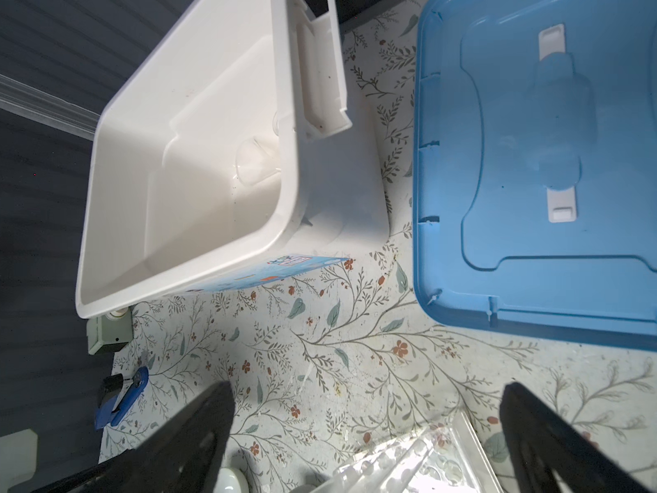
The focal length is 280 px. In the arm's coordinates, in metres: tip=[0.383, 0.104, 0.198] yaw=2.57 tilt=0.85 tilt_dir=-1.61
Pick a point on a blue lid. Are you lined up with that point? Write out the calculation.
Blue lid: at (593, 206)
Spot straight below the gripper: (468, 342)
Offset right in the image ≈ 0.105 m
Offset up in the image ≈ 0.098 m
Image right, in the arm's axes = (cos(yaw), sin(yaw)) = (cos(2.57), sin(2.57)) = (-0.841, 0.541)
Image up, in the arm's axes = (-sin(yaw), cos(yaw)) = (-0.541, -0.841)
Move = offset right * image right + offset up * image up = 0.105 * (-0.841, 0.541) + 0.098 * (-0.541, -0.841) = (-0.141, -0.026) m
Target = tip + move = (0.383, 0.104) + (-0.141, -0.026) = (0.242, 0.078) m
Distance to move = sqrt((-0.141)^2 + (-0.026)^2) = 0.143 m
Lined up (within 0.02 m)? 0.143 >= 0.02, so no
